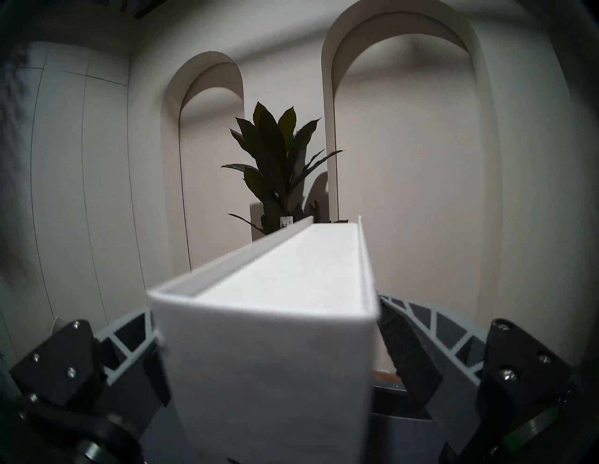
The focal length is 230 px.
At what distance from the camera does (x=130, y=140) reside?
1754mm

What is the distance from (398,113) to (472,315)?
117.7 cm

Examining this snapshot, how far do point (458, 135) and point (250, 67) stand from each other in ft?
4.015

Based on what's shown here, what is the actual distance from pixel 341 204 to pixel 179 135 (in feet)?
4.733

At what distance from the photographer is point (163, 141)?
1649 mm

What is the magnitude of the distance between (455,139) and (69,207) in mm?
2466

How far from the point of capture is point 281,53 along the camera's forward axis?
3.833 ft

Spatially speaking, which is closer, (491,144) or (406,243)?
(491,144)

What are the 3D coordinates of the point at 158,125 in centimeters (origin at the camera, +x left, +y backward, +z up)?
(103.5, -160.7, 80.2)

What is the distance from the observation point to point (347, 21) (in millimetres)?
1074

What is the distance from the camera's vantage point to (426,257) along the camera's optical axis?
1.189m

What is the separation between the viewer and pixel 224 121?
5.194 ft

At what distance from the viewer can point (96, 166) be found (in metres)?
1.531

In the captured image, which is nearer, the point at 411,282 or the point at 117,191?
the point at 411,282

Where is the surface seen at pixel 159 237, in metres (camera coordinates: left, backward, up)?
(1.079, -1.763, -0.054)

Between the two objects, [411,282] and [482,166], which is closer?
[482,166]

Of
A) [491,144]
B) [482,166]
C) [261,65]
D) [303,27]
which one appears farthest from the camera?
[261,65]

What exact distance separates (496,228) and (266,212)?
3.554ft

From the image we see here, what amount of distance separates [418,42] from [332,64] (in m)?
0.508

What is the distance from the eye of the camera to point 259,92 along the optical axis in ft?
4.111

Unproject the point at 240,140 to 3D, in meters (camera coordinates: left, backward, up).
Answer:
(0.240, -1.001, 0.406)

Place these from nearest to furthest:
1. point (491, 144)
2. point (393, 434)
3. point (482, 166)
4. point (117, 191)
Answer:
point (393, 434), point (491, 144), point (482, 166), point (117, 191)

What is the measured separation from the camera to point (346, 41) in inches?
47.05
